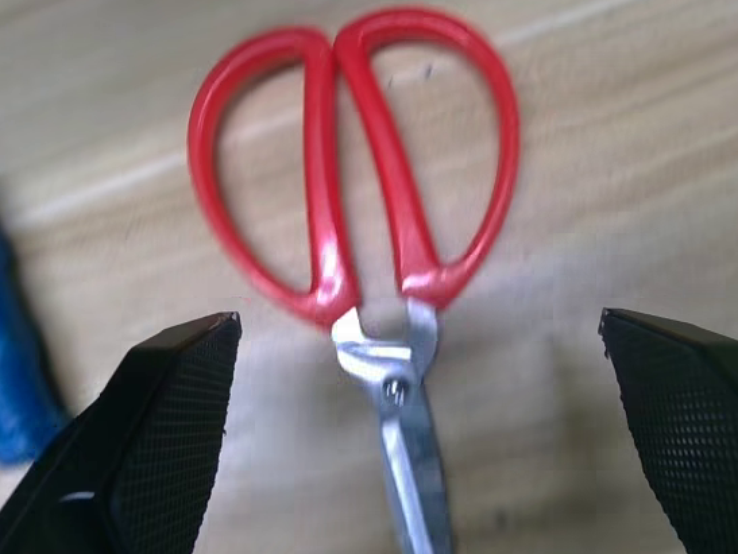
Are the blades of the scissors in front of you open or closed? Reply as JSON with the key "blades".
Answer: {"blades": "closed"}
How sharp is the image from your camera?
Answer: The image is rather soft and blurry, especially in the wood grain of the surface.
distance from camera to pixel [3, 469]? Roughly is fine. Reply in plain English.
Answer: Roughly 157 mm from the viewpoint.
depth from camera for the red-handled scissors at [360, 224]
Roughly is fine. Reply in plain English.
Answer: Around 149 mm.
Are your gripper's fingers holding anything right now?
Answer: No, there is nothing gripped between the fingers.
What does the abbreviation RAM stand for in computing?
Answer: Random access memory
